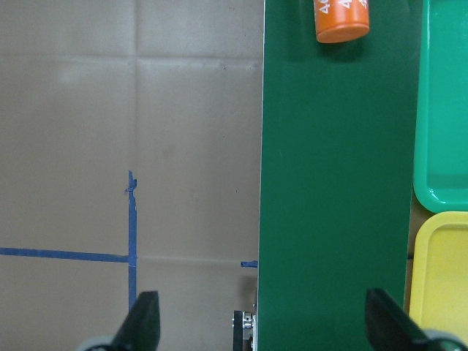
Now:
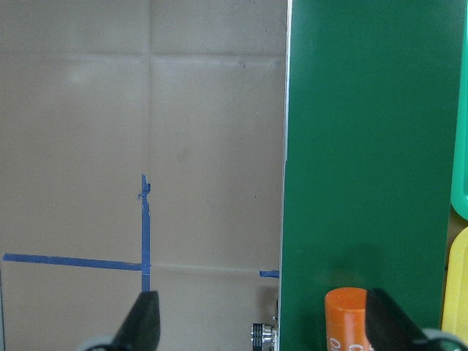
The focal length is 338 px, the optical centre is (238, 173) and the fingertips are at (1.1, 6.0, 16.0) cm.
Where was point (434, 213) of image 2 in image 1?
[397, 210]
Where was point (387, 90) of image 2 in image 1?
[351, 94]
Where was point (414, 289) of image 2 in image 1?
[380, 276]
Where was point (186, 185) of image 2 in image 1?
[170, 180]
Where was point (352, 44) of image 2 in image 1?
[319, 51]
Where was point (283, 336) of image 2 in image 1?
[261, 328]
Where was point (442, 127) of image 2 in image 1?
[402, 129]
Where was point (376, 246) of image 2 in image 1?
[346, 239]
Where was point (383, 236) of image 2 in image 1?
[351, 230]
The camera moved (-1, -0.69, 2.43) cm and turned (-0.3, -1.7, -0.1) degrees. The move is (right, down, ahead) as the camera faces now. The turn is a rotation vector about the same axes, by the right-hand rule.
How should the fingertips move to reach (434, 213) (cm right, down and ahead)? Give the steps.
Match in image 1: (397, 210)
Lens distortion: small
With the camera's turn undone = (397, 210) rotated by (0.3, 1.7, 0.1) degrees = (409, 209)
Shift in x = 409 - 434 = -25 px
Pixels from centre = 409 - 238 = 171 px
Depth = (focal length * move right - pixels from centre * move ahead) / shift = (338 * (-1) - 171 * 2.43) / (-25) = (-338 - 415.53) / (-25) = -753.53 / (-25) = 30.1 cm
Right of the camera ~ 17.5 cm
Down from the camera ~ 3.7 cm
From the fingertips = (right, down, depth) - fingertips = (17.5, 3.7, 30.1) - (1.1, 6.0, 16.0) = (16.4, -2.3, 14.1) cm
Between the fingers? no
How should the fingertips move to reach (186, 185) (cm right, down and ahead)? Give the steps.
Match in image 1: (170, 180)
Lens distortion: small
With the camera's turn undone = (170, 180) rotated by (0.3, 1.7, 0.1) degrees = (180, 178)
Shift in y = 178 - 185 = -7 px, too small to triangulate
Depth ~ 39.4 cm
Right of the camera = (x - centre x) * depth / focal length = (186 - 238) * 39.4 / 338 = -6.1 cm
Down from the camera = (y - centre y) * depth / focal length = (185 - 173) * 39.4 / 338 = 1.4 cm
From the fingertips = (right, down, depth) - fingertips = (-6.1, 1.4, 39.4) - (1.1, 6.0, 16.0) = (-7.2, -4.6, 23.4) cm
Between the fingers? no
